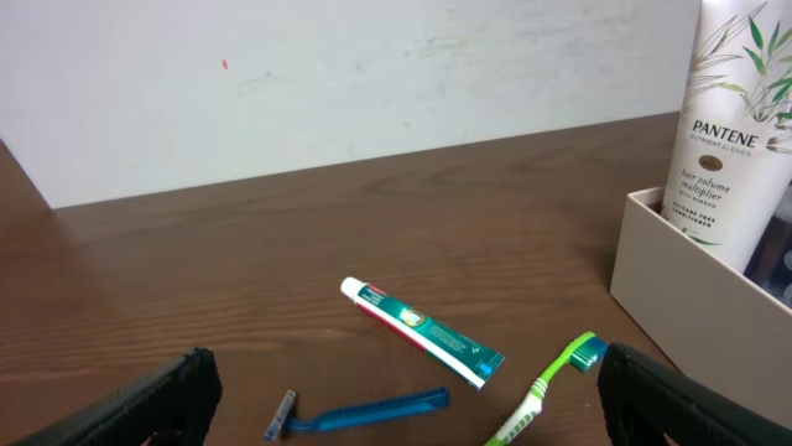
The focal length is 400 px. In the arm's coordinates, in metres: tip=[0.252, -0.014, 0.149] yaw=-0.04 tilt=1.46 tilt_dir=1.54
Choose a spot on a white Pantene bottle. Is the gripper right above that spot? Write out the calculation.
White Pantene bottle: pixel (730, 175)
Where the gripper would land: below the picture
Error right in the picture ≈ 0.175 m
Error up in the picture ≈ 0.132 m
Picture right, in the arm's axes = (cos(yaw), sin(yaw)) = (cos(-0.04), sin(-0.04)) = (0.999, -0.040)
Picture up, in the arm's axes = (-sin(yaw), cos(yaw)) = (0.040, 0.999)
Move = error right × picture right + error up × picture up = 0.175 × (0.999, -0.040) + 0.132 × (0.040, 0.999) = (0.180, 0.125) m
Goal = tip + move = (0.252, -0.014) + (0.180, 0.125) = (0.432, 0.111) m
Length of the move = √(0.180² + 0.125²) = 0.219 m
Lined up (within 0.02 m)? 0.219 ≥ 0.02, so no
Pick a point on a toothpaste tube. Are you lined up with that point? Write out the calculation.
Toothpaste tube: pixel (474, 361)
Where the gripper would land: below the picture
Error right in the picture ≈ 0.033 m
Error up in the picture ≈ 0.120 m
Picture right, in the arm's axes = (cos(yaw), sin(yaw)) = (cos(-0.04), sin(-0.04)) = (0.999, -0.040)
Picture up, in the arm's axes = (-sin(yaw), cos(yaw)) = (0.040, 0.999)
Move = error right × picture right + error up × picture up = 0.033 × (0.999, -0.040) + 0.120 × (0.040, 0.999) = (0.038, 0.119) m
Goal = tip + move = (0.252, -0.014) + (0.038, 0.119) = (0.290, 0.105) m
Length of the move = √(0.038² + 0.119²) = 0.125 m
Lined up (within 0.02 m)? 0.125 ≥ 0.02, so no
